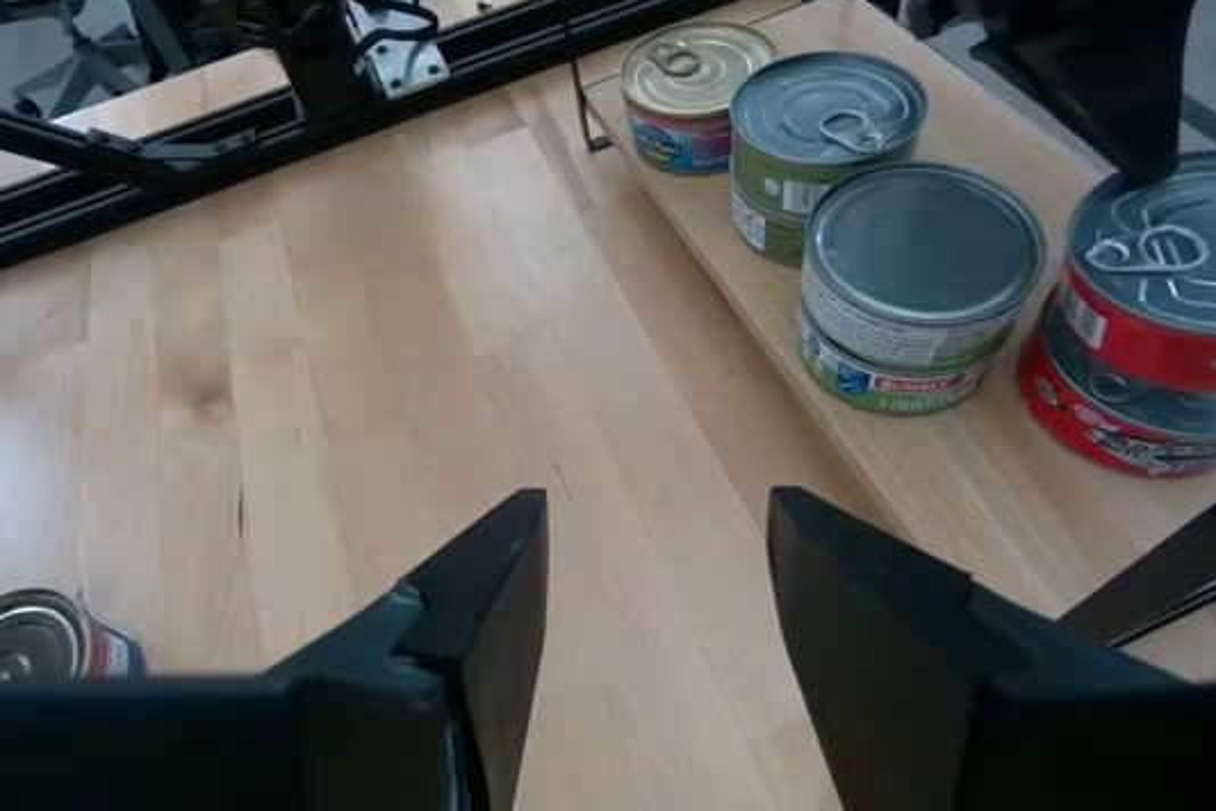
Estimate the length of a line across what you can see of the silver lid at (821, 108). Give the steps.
Physical size ≈ 8.4 cm
Edge pixels: (732, 108), (925, 108)
Apparent size = 925 − 732 = 193 px
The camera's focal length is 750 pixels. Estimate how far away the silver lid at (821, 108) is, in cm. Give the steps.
Depth = focal length × physical size ÷ apparent size = 750 × 8.4 ÷ 193 = 32.6 cm
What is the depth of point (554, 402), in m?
0.402
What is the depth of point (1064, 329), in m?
0.278
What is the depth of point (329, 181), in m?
0.547
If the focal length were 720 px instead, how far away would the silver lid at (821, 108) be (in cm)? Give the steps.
Depth = focal length × physical size ÷ apparent size = 720 × 8.4 ÷ 193 = 31.3 cm
